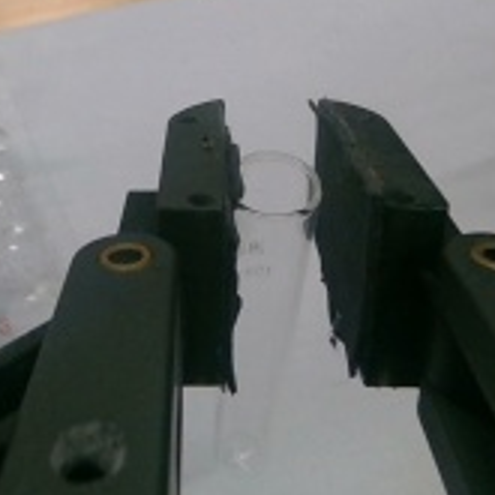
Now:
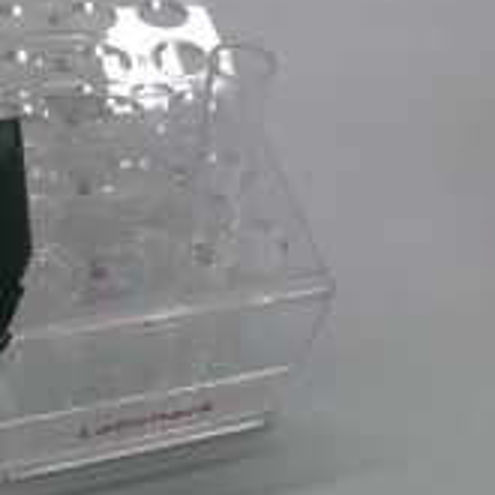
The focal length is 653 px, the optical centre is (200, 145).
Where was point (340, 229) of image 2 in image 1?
hidden
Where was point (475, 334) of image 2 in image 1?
[302, 328]
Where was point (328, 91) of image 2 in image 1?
[164, 125]
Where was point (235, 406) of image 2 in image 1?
hidden
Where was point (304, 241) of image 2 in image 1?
hidden
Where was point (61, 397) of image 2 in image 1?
out of view
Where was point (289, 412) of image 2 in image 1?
hidden
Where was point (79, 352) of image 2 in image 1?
out of view
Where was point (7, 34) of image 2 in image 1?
out of view
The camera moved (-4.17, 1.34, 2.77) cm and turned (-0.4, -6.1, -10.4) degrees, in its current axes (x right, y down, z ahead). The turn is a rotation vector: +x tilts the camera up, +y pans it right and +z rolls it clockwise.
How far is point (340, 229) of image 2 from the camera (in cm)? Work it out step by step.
Same point in image 1: hidden, so can't triangulate
Depth by eye ~ 25.1 cm
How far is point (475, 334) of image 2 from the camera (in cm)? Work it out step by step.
Same point in image 1: (302, 328)
Lens distortion: small
Without the rotation = (302, 328) rotated by (0.4, 6.1, 10.4) degrees = (339, 349)
Disparity in x = 339 - 475 = -136 px
Pixels from centre = 339 - 200 = 139 px
Depth = (focal length * move right - pixels from centre * move ahead) / disparity = (653 * (-4.17) - 139 * 2.77) / (-136) = (-2723.01 - 385.03) / (-136) = -3108.04 / (-136) = 22.9 cm
